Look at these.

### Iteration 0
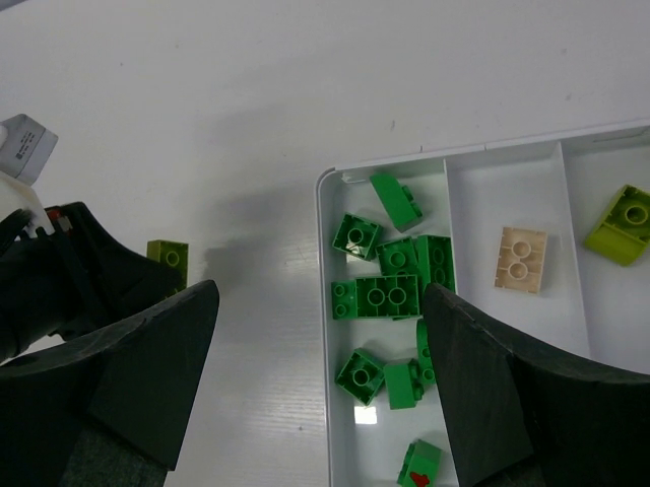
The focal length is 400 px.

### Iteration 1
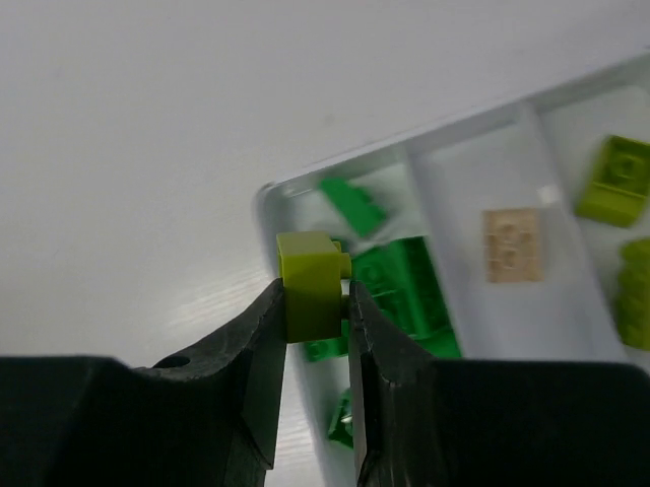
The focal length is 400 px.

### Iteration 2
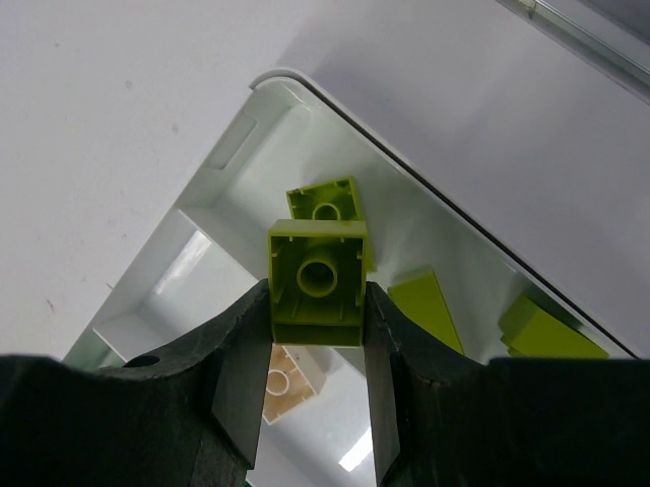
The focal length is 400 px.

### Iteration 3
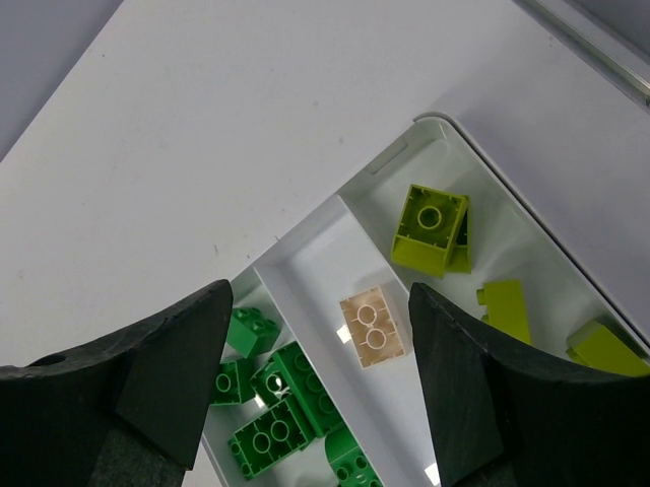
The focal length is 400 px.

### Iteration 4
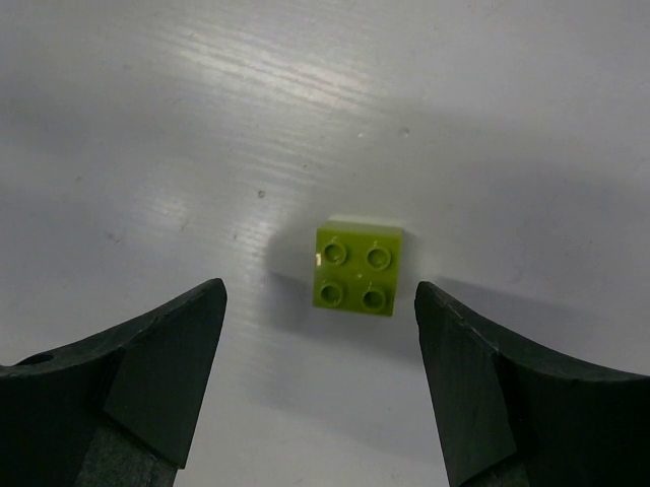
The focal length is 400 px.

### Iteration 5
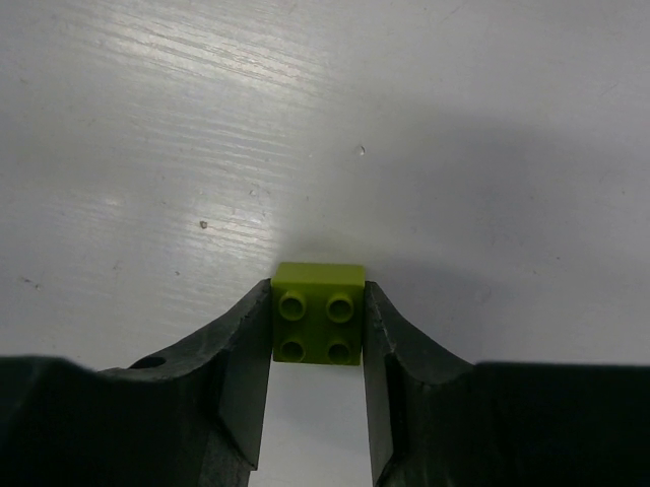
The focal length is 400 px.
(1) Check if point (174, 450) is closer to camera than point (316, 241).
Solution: yes
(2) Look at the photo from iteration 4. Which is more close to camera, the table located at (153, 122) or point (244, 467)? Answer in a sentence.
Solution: Of the table located at (153, 122) and point (244, 467), the lower depth value goes to the table located at (153, 122).
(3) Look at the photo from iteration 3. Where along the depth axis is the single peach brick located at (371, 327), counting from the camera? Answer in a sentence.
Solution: From where the picture was taken, the single peach brick located at (371, 327) is about 259 millimeters away.
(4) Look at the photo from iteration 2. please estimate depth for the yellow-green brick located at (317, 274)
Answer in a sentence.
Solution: The range from the camera to the yellow-green brick located at (317, 274) is 142 millimeters.
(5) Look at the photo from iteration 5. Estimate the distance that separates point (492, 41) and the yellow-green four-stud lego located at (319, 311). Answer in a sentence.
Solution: The distance from point (492, 41) to the yellow-green four-stud lego located at (319, 311) is 103 millimeters.
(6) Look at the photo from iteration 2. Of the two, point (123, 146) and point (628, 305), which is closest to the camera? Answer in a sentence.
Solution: Checking point (123, 146) against point (628, 305), the one with less depth is point (628, 305).
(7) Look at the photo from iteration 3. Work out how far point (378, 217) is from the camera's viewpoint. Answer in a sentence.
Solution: Looking through the camera, point (378, 217) is about 282 millimeters away.
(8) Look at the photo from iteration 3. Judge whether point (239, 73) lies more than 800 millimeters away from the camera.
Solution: no
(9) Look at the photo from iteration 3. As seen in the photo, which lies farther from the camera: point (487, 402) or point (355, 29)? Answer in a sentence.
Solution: Between point (487, 402) and point (355, 29), the more distant from the lens is point (355, 29).
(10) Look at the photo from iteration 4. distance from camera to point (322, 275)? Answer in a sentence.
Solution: The z-distance from the camera to point (322, 275) is 153 millimeters.
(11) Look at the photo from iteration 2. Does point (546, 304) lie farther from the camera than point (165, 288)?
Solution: no
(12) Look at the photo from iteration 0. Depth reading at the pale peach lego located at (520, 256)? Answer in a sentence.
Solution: The photo places the pale peach lego located at (520, 256) at a depth of 288 millimeters.
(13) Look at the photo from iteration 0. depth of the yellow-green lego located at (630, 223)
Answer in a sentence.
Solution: From where the picture was taken, the yellow-green lego located at (630, 223) is about 269 millimeters away.
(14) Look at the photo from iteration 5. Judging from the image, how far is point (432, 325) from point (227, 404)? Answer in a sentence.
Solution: The actual distance between point (432, 325) and point (227, 404) is close to 92 millimeters.
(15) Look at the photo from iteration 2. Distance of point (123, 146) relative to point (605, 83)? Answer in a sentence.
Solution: The direct distance between point (605, 83) and point (123, 146) works out to 253 millimeters.
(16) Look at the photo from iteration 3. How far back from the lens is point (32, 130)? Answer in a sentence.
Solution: The camera depth at point (32, 130) is 460 millimeters.
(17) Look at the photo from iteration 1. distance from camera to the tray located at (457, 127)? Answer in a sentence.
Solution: The tray located at (457, 127) lies at roughly 252 millimeters from the camera.
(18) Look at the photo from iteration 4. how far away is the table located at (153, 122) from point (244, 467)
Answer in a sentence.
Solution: The Euclidean distance from point (244, 467) to the table located at (153, 122) measures 169 millimeters.
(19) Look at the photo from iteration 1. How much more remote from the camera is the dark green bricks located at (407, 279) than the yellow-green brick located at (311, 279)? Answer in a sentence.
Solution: The extra depth of the dark green bricks located at (407, 279) over the yellow-green brick located at (311, 279) is 112 millimeters.
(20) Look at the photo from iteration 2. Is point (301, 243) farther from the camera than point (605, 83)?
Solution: no
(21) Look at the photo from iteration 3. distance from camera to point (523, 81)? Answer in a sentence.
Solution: Point (523, 81) lies at roughly 258 millimeters from the camera.
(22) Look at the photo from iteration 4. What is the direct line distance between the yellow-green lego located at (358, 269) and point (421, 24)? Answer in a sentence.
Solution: A straight line from the yellow-green lego located at (358, 269) to point (421, 24) would be 91 millimeters long.
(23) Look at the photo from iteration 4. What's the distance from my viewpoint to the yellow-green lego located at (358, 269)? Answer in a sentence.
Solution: The z-distance from the camera to the yellow-green lego located at (358, 269) is 150 millimeters.
